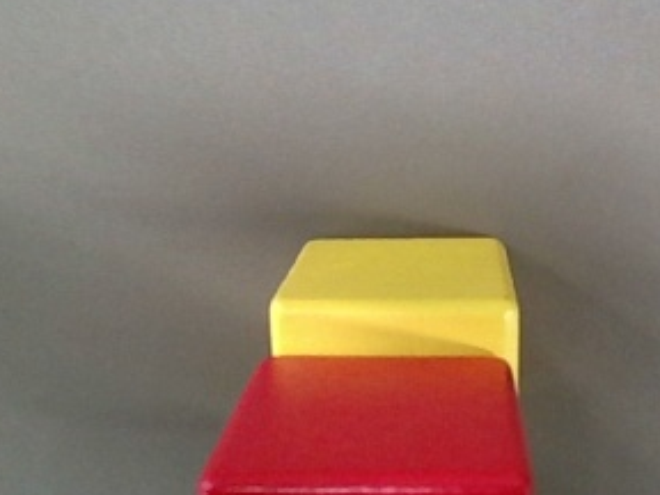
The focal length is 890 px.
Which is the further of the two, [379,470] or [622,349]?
[622,349]

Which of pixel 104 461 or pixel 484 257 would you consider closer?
pixel 484 257

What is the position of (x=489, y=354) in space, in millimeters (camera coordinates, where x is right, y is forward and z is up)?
(32, 176, -21)

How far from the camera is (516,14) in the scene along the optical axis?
204mm

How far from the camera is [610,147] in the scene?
0.209 meters

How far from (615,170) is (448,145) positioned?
4.1cm

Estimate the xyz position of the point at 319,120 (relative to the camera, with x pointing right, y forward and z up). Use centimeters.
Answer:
(-0.2, 21.6, 3.1)

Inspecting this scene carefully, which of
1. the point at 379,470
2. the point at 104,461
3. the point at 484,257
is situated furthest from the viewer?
the point at 104,461

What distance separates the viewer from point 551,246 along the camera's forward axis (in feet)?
0.714

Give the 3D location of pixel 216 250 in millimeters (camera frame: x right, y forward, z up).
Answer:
(-28, 229, -1)

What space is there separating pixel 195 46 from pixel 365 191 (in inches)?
2.10

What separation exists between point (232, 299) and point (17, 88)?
0.240 ft

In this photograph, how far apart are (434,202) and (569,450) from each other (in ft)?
0.250

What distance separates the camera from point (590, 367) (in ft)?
0.738

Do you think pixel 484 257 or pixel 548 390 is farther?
pixel 548 390

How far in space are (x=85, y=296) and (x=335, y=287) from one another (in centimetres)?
7.9

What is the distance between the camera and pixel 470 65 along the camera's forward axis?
0.683 feet

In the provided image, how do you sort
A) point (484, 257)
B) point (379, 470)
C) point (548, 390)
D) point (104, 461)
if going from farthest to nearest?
1. point (104, 461)
2. point (548, 390)
3. point (484, 257)
4. point (379, 470)

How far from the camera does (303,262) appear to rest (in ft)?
0.679

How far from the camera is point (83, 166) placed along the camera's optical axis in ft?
0.745

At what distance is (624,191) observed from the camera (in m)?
0.211

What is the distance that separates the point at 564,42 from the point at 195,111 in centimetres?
9.0

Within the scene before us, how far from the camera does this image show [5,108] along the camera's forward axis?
0.740 ft
